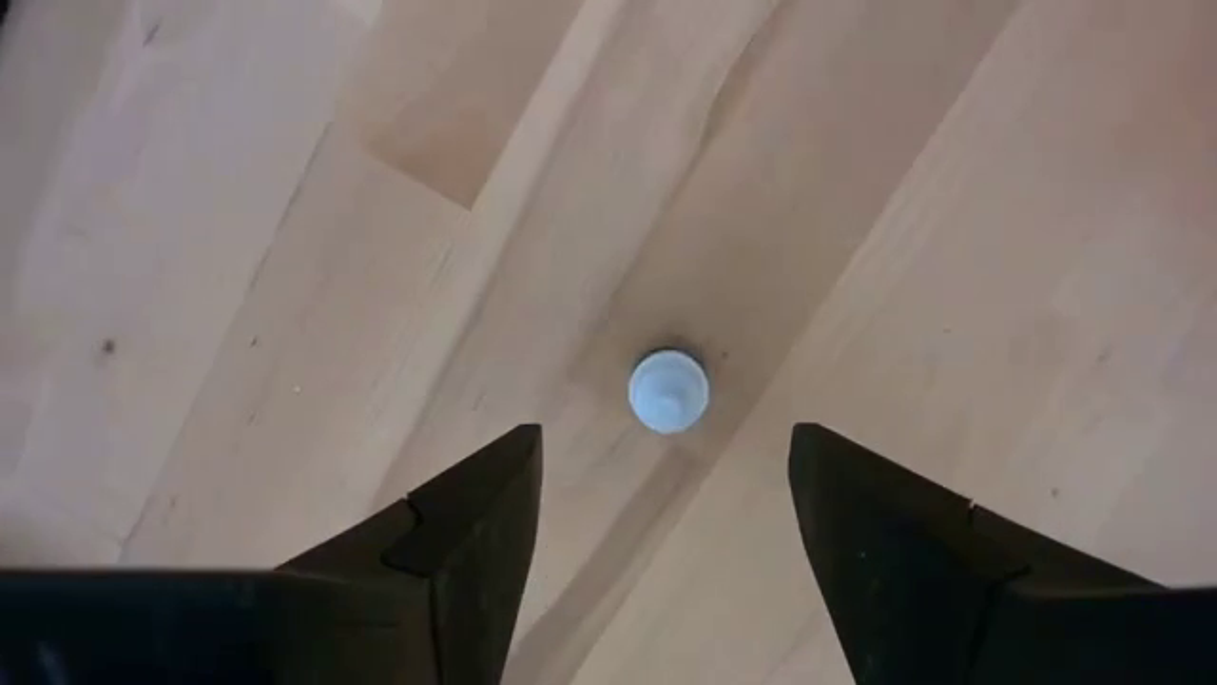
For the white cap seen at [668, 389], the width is 20 millimetres.
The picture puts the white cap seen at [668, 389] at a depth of 148 millimetres.
